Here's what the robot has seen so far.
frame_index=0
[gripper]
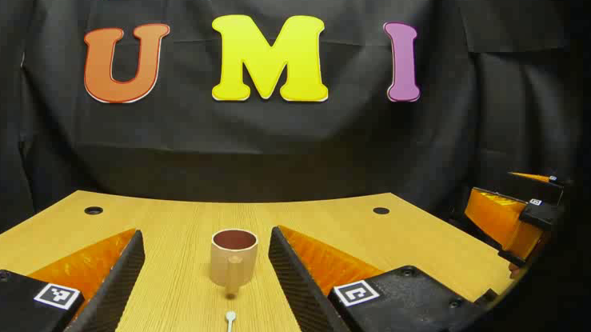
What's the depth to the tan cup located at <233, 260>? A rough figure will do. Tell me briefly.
Roughly 33 cm.

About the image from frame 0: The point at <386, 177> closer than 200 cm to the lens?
yes

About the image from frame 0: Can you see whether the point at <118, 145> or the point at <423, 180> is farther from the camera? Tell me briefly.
The point at <423, 180>, I'd say.

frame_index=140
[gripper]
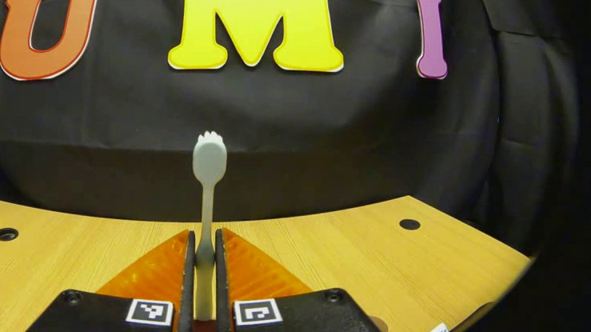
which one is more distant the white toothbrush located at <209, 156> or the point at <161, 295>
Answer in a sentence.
It would be the white toothbrush located at <209, 156>.

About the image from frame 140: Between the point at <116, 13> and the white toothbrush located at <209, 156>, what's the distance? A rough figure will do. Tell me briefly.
About 45 cm, straight-line.

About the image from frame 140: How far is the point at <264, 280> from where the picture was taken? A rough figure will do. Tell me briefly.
Roughly 9 cm from the viewpoint.

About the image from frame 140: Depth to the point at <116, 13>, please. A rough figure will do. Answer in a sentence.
It's about 30 cm away.

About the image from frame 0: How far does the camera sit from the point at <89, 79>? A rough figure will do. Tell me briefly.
About 53 cm.

